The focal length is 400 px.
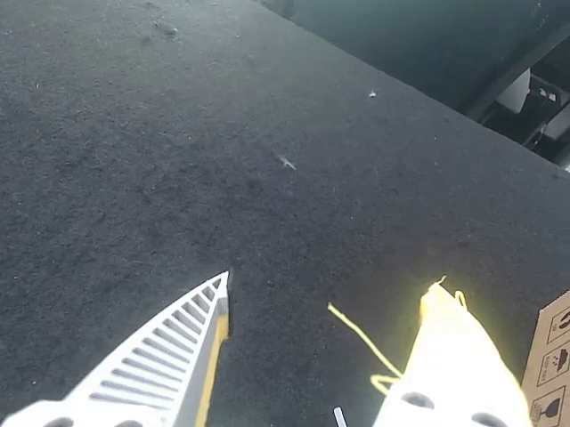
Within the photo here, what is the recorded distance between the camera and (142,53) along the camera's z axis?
33.1 centimetres

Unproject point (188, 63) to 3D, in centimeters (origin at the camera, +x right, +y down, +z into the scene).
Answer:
(-7.1, -12.0, 33.8)

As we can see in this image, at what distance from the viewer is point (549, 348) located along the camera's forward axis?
8.78 inches

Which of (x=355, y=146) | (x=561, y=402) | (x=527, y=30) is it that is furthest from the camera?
(x=527, y=30)

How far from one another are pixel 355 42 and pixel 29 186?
55.9 centimetres

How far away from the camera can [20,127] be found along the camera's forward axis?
0.833 ft

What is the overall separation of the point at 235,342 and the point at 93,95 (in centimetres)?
20.1

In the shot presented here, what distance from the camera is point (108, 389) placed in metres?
0.08

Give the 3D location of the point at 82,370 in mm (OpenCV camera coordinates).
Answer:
(-84, 72, 179)

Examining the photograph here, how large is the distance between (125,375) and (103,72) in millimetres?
277

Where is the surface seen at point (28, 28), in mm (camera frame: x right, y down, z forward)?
(-193, -141, 318)

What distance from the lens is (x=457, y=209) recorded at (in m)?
0.30

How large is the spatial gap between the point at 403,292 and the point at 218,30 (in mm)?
288

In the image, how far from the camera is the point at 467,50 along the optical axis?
581 mm

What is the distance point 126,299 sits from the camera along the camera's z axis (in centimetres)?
20.2

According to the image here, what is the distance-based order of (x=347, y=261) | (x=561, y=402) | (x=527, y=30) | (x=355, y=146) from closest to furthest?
1. (x=561, y=402)
2. (x=347, y=261)
3. (x=355, y=146)
4. (x=527, y=30)

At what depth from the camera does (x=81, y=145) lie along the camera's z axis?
0.26 meters

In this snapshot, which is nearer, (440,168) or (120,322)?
(120,322)

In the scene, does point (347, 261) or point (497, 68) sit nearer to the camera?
point (347, 261)

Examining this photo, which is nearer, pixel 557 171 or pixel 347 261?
pixel 347 261

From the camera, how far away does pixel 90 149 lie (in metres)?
0.26

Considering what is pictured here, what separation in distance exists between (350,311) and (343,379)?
0.04 metres

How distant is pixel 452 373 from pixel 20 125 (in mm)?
274
